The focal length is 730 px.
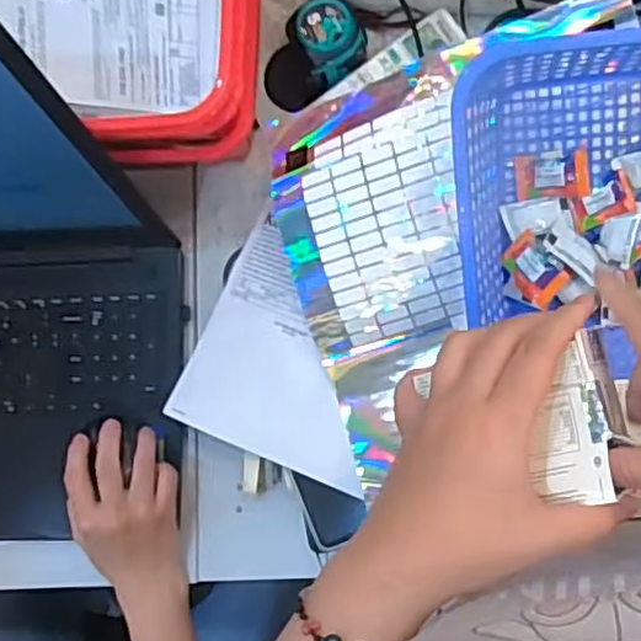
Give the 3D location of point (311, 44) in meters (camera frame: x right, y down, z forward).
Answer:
(0.000, -0.234, 0.663)

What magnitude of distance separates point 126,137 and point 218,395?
216 mm

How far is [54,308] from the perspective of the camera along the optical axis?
28.67 inches

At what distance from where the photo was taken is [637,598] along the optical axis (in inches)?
10.53

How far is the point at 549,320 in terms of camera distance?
33.8 cm

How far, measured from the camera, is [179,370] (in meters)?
0.68

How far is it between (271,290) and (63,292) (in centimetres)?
20.1

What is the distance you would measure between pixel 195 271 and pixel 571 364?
1.432ft

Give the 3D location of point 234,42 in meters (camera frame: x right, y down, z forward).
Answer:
(-0.056, -0.201, 0.580)

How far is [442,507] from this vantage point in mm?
312

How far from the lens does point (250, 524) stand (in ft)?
2.13

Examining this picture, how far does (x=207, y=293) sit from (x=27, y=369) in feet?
0.57

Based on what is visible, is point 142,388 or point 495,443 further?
point 142,388

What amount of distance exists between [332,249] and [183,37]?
209mm

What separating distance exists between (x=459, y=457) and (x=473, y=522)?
30 mm

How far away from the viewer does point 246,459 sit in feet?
2.12

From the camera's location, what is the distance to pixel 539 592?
31.6 cm

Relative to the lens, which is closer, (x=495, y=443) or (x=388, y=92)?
(x=495, y=443)

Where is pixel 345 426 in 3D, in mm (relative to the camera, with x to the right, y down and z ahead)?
(24, 90, 611)

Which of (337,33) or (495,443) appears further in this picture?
(337,33)

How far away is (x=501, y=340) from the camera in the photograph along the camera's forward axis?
345 millimetres
